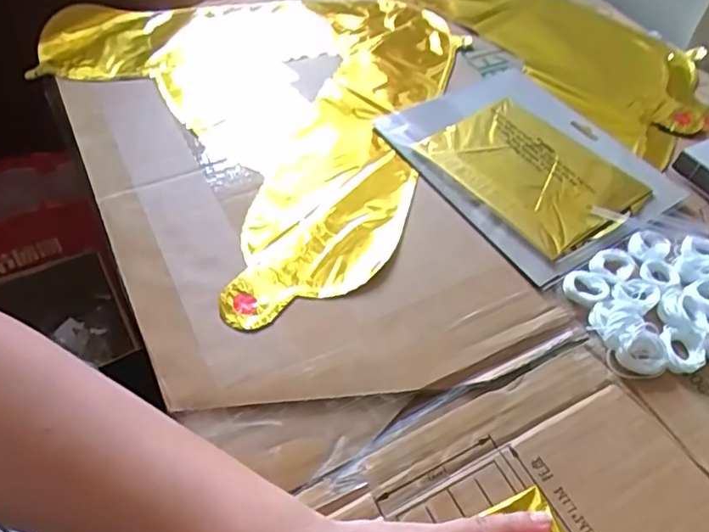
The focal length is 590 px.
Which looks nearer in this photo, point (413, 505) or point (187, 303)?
point (413, 505)

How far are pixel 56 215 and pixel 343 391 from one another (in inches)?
29.53

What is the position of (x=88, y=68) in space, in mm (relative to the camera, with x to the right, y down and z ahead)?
(-241, -179, 533)

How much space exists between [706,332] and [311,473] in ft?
0.852

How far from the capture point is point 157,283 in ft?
1.234

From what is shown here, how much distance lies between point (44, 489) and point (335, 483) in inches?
5.36

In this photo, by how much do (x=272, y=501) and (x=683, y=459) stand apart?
226 mm

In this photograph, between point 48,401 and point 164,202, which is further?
point 164,202

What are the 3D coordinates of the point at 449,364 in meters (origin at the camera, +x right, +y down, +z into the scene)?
(0.057, 0.059, 0.352)

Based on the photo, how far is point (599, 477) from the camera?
1.030 feet

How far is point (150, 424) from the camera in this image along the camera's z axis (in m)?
0.268

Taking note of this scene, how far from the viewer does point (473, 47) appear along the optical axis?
60.8cm

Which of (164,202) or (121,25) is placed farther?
(121,25)

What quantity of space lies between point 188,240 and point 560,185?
28.3 centimetres

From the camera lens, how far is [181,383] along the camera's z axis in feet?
1.099

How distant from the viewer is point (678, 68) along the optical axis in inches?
23.99

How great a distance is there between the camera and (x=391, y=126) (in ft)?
1.689

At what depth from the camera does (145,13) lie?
24.07 inches

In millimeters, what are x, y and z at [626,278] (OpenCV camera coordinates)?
(185, 9, 398)

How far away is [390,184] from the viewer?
44.9cm

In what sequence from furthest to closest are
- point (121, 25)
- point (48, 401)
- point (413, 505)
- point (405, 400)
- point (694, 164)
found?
point (121, 25) > point (694, 164) > point (405, 400) > point (413, 505) > point (48, 401)

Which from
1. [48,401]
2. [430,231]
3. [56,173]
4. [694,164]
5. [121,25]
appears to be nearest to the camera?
[48,401]

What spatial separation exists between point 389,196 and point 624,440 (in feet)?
0.735
